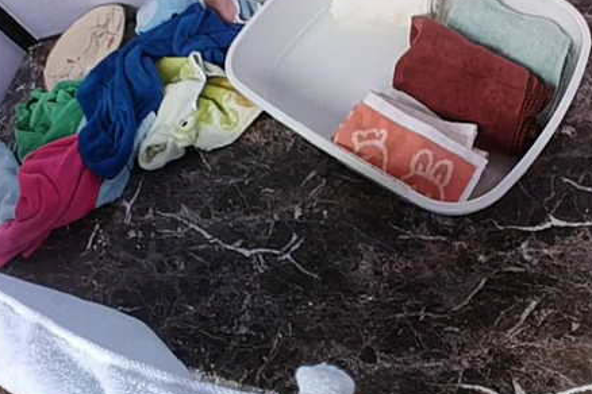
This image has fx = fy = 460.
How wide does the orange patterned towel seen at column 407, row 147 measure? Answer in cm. 5.6 cm
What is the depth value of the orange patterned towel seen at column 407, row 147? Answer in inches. 15.9 in
